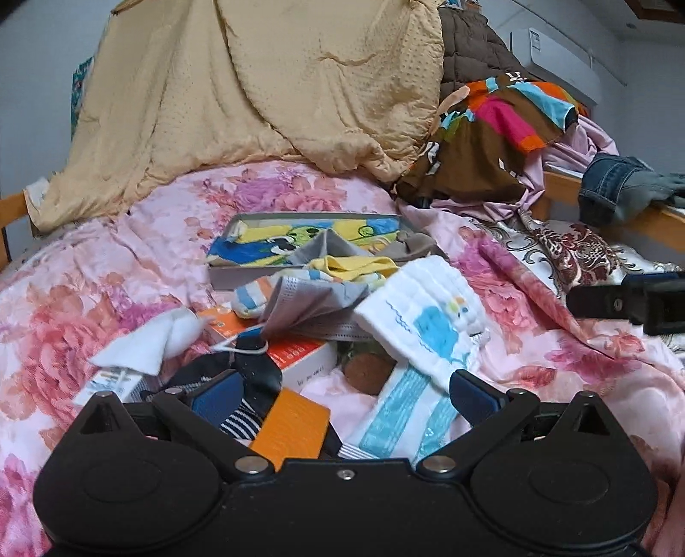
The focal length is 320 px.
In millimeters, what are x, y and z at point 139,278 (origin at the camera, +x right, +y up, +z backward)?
(-306, 25, -402)

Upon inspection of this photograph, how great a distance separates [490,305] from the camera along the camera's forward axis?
0.375 meters

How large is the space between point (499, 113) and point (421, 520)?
29.14 inches

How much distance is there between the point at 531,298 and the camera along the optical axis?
1.295 ft

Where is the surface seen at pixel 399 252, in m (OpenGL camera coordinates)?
(0.077, 0.062, -0.456)

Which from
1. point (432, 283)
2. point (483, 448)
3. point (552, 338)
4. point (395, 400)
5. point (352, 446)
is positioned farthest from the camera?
point (552, 338)

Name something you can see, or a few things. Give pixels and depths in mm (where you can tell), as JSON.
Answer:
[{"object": "orange card", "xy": [291, 429], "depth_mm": 189}, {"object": "beige pouch", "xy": [415, 247], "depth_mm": 441}, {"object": "tan quilt", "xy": [257, 86], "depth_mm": 773}, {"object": "grey cloth", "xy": [326, 249]}, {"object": "dark striped sock", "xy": [240, 420], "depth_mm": 205}, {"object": "orange-and-white box", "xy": [300, 360], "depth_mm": 258}]

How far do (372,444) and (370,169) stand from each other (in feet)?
2.291

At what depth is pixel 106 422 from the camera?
0.238 feet

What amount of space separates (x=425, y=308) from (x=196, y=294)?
0.277m

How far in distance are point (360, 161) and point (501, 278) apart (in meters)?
0.460

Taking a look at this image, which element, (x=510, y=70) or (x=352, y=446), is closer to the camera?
(x=352, y=446)

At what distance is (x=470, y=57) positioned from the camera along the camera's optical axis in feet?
2.226

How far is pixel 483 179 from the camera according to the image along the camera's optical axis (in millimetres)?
572

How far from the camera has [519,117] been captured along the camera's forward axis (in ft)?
1.786

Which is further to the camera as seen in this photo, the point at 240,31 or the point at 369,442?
the point at 240,31

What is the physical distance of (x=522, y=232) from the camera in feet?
1.682

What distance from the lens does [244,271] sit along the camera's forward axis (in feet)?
1.371
